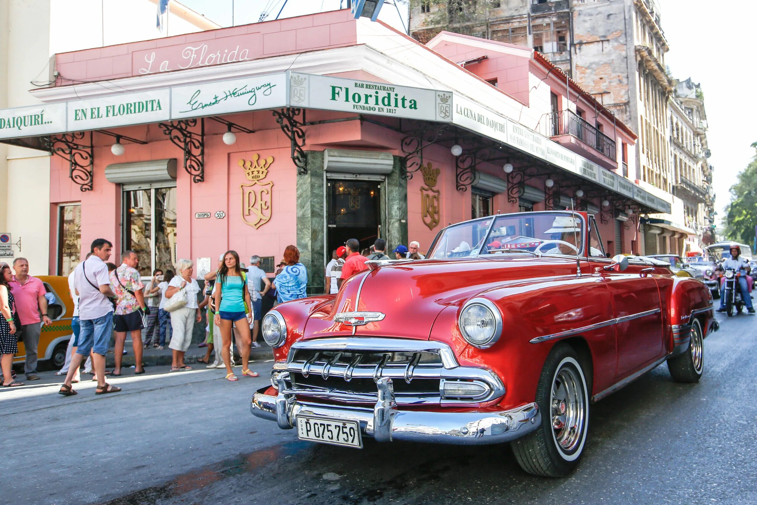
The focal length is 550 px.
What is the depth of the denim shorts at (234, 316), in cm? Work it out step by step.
Opposite edges: (219, 315), (246, 316)
True size ≈ 33.1 cm
Size in the image = √((246 − 219)² + (316 − 315)²) = 27 px
Distance from the camera = focal length × true size / size in the image = 550 × 33.1 / 27 = 674.3 cm
